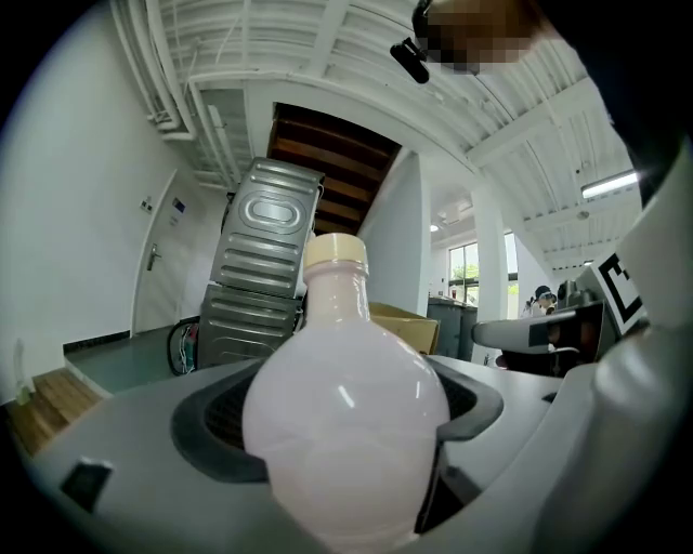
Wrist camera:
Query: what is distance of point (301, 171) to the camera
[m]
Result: 0.92 m
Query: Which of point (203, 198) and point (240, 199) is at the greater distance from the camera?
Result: point (203, 198)
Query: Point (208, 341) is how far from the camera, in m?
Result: 0.67 m
